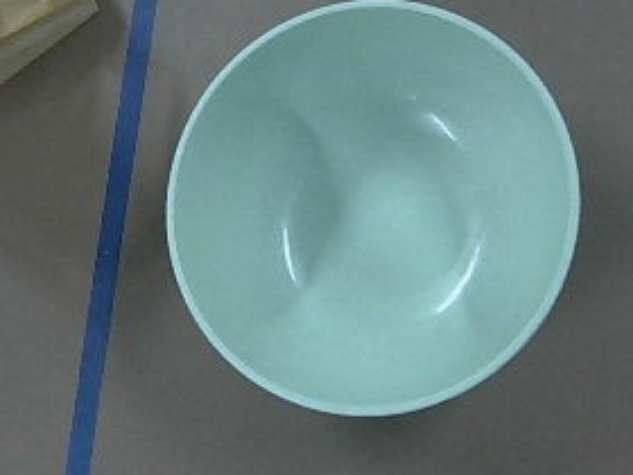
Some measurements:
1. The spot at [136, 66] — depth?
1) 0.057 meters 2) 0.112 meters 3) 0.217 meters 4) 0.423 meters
4
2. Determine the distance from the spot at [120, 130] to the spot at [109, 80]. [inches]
0.9 inches
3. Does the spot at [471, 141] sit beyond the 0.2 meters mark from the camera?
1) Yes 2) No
1
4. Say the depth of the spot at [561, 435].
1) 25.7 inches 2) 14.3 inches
2
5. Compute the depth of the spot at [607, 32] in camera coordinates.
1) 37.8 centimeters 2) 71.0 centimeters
1
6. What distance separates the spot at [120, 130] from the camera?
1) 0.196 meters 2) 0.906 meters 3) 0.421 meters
3
